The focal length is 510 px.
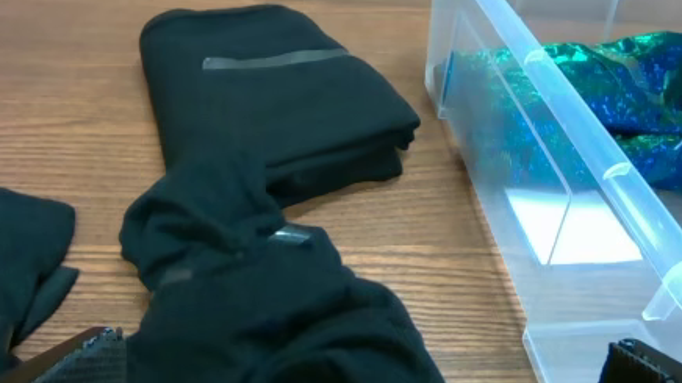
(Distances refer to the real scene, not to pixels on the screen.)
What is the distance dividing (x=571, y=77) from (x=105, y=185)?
1.070 feet

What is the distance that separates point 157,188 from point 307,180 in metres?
0.09

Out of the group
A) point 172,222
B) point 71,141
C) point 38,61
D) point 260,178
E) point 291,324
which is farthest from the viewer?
point 38,61

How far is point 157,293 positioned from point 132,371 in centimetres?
4.6

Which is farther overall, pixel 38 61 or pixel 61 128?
pixel 38 61

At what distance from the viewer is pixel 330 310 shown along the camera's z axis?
210mm

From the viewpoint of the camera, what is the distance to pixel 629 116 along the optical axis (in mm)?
330

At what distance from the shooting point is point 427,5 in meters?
0.59

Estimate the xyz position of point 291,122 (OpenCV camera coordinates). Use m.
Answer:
(-0.030, -0.043, 0.320)

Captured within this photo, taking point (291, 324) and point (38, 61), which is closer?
point (291, 324)

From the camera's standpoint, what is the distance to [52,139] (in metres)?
0.37

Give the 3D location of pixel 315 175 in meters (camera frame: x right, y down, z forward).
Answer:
(-0.015, -0.010, 0.312)

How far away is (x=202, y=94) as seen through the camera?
342mm

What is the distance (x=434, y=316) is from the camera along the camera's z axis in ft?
0.91

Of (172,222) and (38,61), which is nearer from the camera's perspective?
(172,222)

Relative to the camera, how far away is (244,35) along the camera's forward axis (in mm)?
418

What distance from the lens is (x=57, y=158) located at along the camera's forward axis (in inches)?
13.87

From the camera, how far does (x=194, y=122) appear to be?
0.32m

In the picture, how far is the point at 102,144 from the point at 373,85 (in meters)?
0.20

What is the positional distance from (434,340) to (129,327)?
15.6 centimetres

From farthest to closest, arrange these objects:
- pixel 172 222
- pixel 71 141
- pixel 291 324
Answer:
pixel 71 141 → pixel 172 222 → pixel 291 324

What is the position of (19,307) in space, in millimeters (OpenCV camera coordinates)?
(-151, 54, 247)

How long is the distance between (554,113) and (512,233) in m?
0.11
